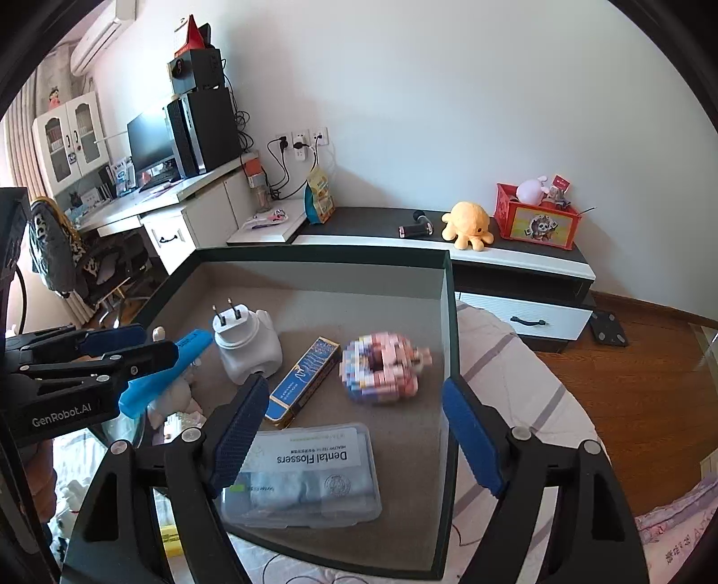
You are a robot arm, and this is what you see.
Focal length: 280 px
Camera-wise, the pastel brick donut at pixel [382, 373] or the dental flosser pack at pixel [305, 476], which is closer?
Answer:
dental flosser pack
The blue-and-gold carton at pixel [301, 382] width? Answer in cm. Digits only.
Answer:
2.3
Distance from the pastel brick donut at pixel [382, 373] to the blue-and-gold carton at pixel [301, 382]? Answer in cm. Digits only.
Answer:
5.8
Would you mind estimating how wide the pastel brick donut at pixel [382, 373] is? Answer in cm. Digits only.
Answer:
6.0
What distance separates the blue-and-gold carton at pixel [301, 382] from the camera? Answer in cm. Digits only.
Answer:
18.9
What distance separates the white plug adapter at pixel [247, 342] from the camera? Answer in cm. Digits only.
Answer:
18.7
